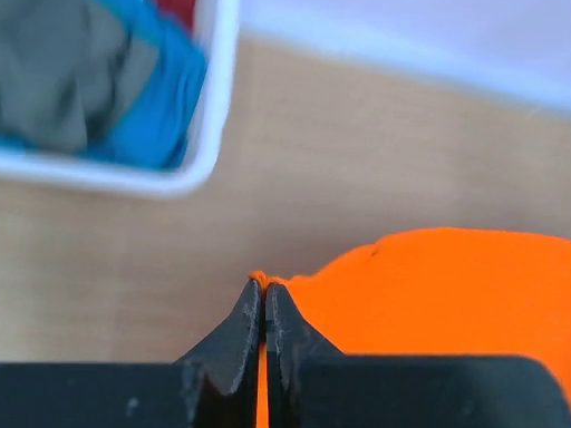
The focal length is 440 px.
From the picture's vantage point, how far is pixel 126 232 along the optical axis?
1.198ft

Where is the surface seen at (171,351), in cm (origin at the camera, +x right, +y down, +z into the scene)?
(-9.4, 11.3, 35.1)

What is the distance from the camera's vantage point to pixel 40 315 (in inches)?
12.87

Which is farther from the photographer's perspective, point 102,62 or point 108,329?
point 108,329

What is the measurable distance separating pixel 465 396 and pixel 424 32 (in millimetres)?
557

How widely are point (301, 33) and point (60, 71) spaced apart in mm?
290

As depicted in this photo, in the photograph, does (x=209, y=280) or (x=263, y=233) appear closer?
(x=209, y=280)

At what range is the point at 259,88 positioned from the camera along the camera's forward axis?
446 mm

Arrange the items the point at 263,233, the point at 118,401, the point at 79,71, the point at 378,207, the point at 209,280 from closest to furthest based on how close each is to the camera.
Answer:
1. the point at 118,401
2. the point at 79,71
3. the point at 209,280
4. the point at 263,233
5. the point at 378,207

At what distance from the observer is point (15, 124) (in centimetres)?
25.7

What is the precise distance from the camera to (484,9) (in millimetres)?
484

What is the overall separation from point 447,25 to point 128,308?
45.3 cm

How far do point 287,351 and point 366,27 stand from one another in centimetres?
50.2

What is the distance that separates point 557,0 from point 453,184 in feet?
0.701

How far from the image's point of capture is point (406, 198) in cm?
46.9

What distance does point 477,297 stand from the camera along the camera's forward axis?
0.229 metres

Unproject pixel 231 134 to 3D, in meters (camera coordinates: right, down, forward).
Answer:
(-0.052, -0.076, 0.422)

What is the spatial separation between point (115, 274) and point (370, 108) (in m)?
0.314

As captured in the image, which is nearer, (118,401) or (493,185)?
(118,401)

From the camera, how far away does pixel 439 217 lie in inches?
18.78

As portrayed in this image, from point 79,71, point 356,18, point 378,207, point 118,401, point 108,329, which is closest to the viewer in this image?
point 118,401

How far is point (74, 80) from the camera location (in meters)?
0.274

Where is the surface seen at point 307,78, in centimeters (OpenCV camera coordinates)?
(2.3, -14.2, 46.8)
